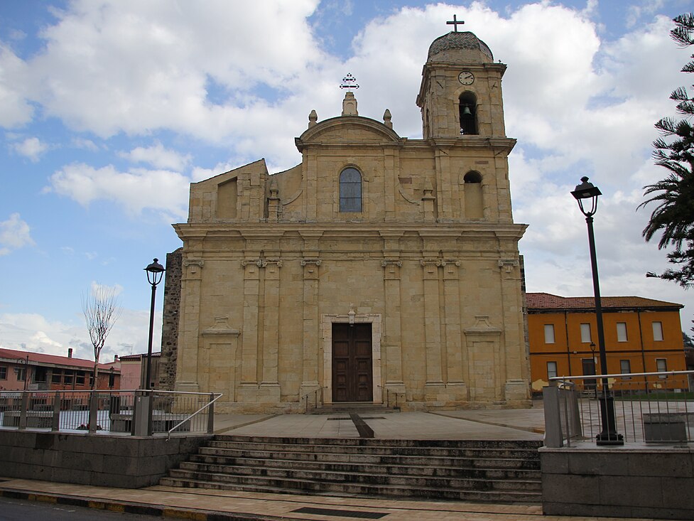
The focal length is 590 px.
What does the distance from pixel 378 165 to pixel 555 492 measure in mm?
18039

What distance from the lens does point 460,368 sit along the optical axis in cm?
2291

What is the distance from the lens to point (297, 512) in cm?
902

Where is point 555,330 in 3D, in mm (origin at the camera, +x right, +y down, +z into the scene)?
(15698, 5281, 44022)

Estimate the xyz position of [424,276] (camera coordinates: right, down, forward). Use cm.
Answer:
(314, 63, 2375)

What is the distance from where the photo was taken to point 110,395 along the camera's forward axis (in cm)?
1242

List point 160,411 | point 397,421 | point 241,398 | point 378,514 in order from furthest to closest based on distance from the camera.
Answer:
point 241,398 > point 397,421 > point 160,411 > point 378,514

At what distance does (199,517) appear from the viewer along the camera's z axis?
30.2 ft

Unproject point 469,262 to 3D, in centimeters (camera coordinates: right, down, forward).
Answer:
(503, 8, 2400)

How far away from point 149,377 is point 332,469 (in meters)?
8.84

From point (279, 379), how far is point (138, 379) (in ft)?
84.0

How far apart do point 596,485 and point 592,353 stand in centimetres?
3748

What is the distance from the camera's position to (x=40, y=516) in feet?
31.3

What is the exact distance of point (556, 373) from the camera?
43.9 metres

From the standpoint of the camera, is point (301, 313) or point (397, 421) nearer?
point (397, 421)

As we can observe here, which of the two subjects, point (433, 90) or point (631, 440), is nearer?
point (631, 440)

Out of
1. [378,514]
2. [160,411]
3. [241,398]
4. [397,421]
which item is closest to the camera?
[378,514]

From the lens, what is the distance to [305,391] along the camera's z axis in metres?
22.3

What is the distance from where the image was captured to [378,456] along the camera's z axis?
11512mm

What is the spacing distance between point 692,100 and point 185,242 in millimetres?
18253

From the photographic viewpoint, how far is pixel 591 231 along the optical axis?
1091 centimetres

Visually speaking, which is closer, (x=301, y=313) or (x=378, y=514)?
(x=378, y=514)

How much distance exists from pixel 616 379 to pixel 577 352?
3728cm
